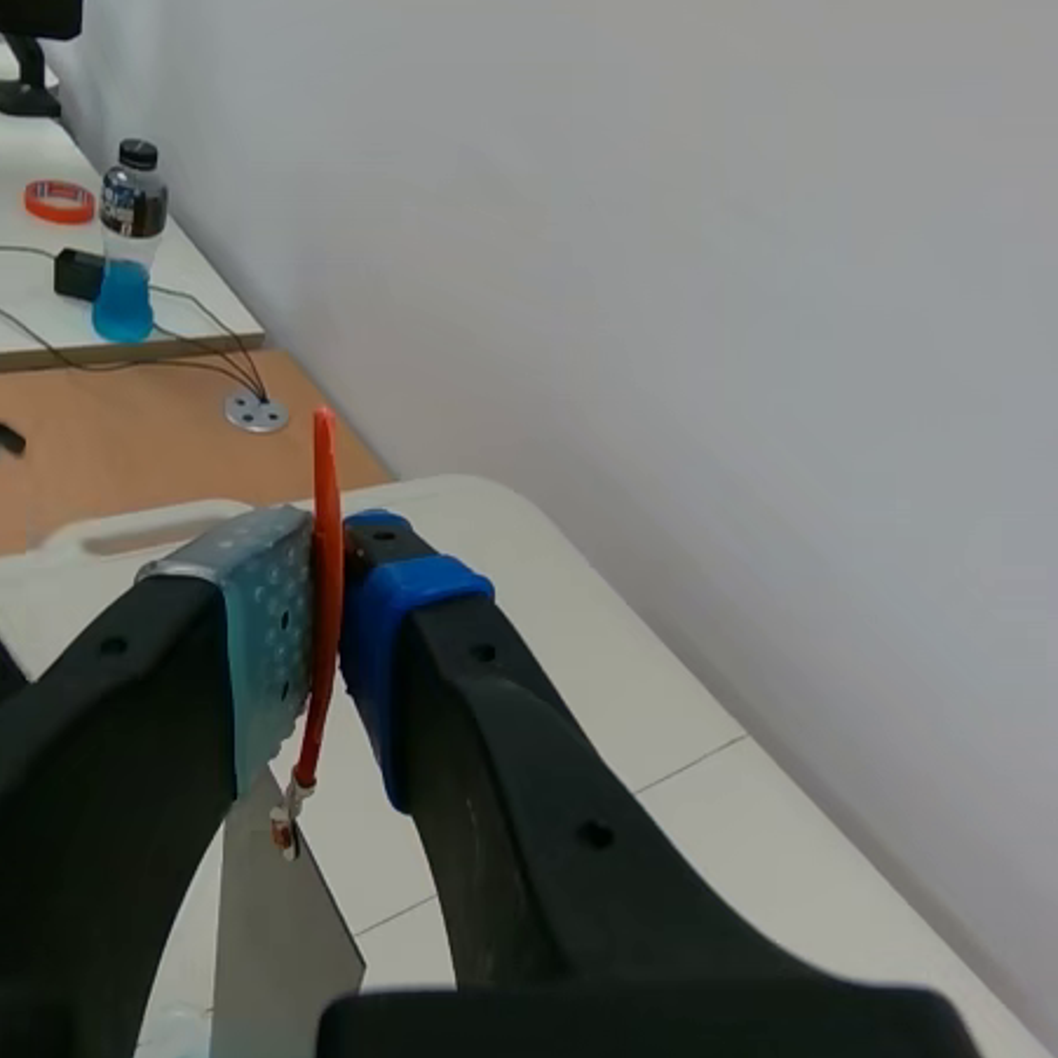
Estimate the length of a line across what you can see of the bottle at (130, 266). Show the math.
Actual size ≈ 22.8 cm
Opposite edges: (126, 342), (138, 140)
Size in the image = √((138 − 126)² + (342 − 140)²) = 202 px
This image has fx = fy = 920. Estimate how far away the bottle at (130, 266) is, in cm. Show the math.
Depth = focal length × actual size ÷ size in the image = 920 × 22.8 ÷ 202 = 103.8 cm
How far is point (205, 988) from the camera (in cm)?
37.2
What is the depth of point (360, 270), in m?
1.006
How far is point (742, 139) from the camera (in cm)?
62.1
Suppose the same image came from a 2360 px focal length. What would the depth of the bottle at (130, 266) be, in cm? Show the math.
Depth = focal length × actual size ÷ size in the image = 2360 × 22.8 ÷ 202 = 266.4 cm
